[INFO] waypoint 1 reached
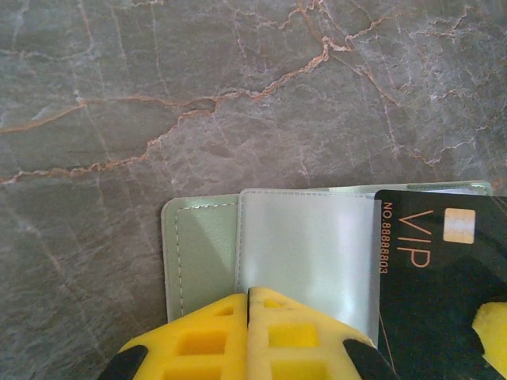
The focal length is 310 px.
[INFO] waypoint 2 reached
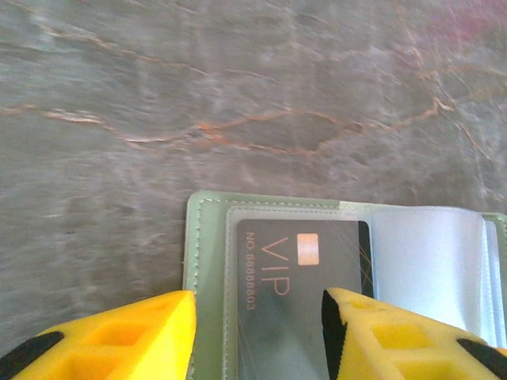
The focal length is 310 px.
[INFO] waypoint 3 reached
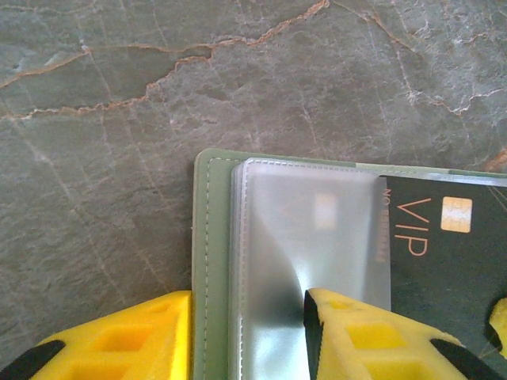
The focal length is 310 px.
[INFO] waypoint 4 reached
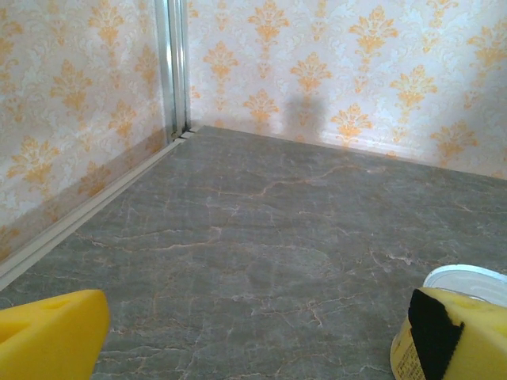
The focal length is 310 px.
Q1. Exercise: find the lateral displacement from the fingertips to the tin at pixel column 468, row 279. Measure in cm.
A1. Right: 12.4 cm.

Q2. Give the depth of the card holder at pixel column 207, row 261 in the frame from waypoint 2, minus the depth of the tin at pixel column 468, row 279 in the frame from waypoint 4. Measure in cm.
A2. -7.4 cm.

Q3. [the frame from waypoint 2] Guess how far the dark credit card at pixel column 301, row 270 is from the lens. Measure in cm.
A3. 11.7 cm.

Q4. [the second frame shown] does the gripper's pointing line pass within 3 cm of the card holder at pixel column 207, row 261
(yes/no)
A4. Yes.

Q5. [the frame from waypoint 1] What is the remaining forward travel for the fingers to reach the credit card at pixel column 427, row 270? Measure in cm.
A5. 1.3 cm.

